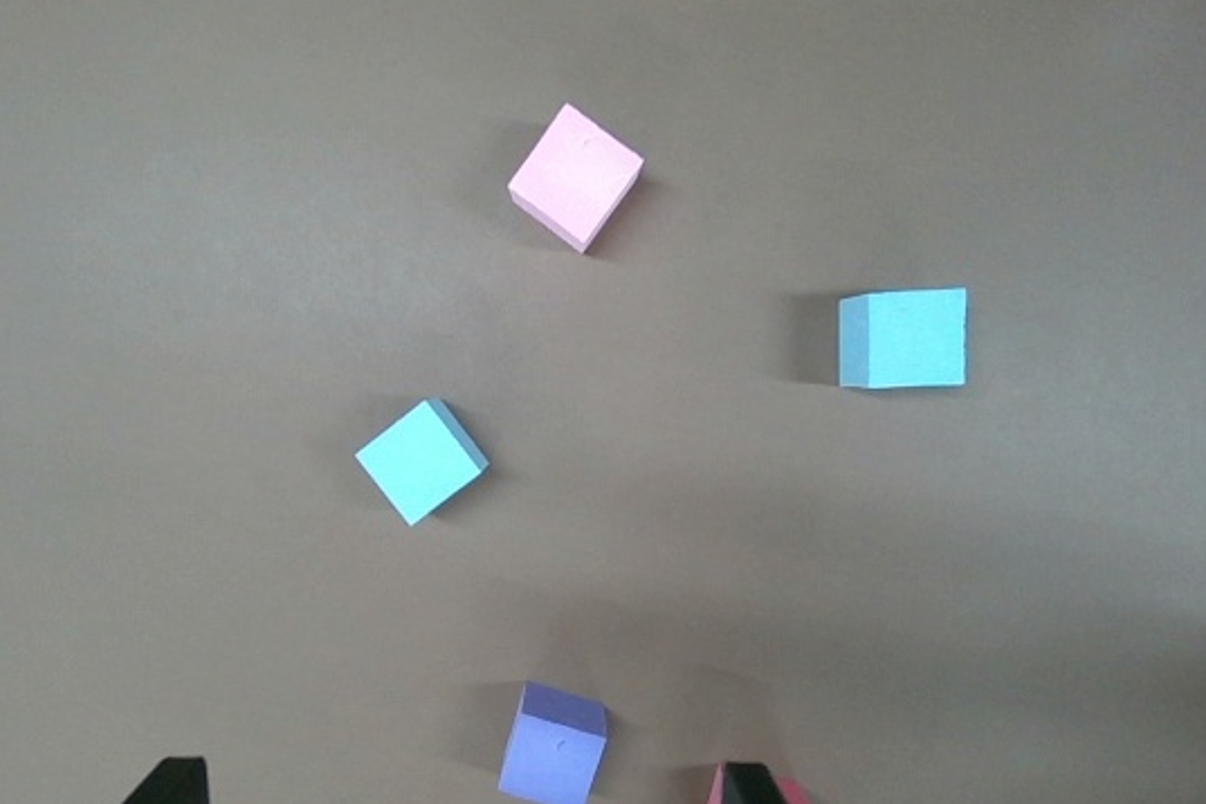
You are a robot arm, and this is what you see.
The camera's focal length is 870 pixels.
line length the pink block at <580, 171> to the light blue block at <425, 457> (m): 0.205
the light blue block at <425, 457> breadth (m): 0.066
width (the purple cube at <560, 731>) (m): 0.063
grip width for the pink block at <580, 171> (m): 0.062
